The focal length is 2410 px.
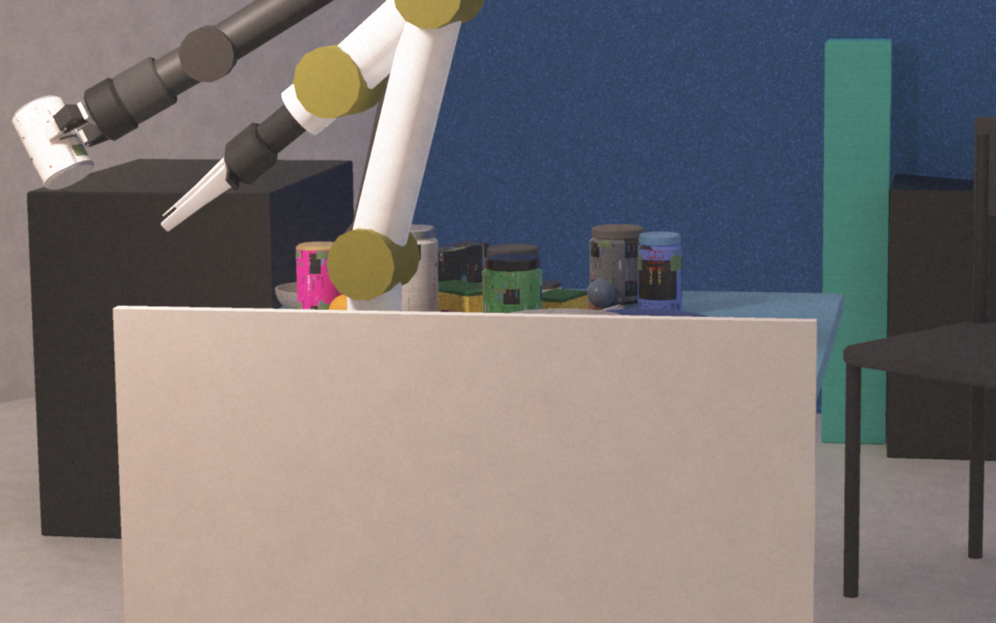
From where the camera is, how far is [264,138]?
311.2cm

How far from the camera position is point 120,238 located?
4781mm

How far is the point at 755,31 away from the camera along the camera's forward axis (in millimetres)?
6041

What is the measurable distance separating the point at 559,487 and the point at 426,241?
2.167 feet

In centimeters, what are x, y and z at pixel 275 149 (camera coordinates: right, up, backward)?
(-28.8, 20.9, -312.1)

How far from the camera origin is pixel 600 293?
11.899 ft

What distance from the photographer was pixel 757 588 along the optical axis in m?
2.90

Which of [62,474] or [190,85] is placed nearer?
[190,85]

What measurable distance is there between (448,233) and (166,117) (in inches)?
36.19

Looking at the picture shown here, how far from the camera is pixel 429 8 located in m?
2.97

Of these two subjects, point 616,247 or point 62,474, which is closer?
point 616,247

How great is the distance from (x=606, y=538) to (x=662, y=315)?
2.135 feet

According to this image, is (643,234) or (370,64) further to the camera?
(643,234)

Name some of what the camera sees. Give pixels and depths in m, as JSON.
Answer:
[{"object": "ball", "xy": [601, 293], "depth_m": 3.627}]

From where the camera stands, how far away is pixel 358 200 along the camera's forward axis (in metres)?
3.30

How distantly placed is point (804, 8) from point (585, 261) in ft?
3.40

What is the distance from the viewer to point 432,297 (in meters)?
3.50

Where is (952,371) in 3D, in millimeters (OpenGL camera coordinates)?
(783, -104, -4163)
